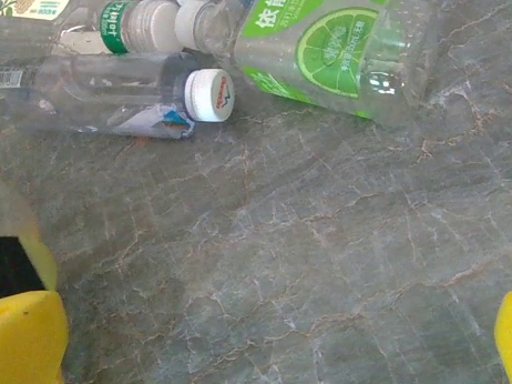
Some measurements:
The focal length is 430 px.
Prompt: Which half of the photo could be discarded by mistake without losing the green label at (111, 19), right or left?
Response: right

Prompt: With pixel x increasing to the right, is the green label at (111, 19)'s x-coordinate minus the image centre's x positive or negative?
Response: negative

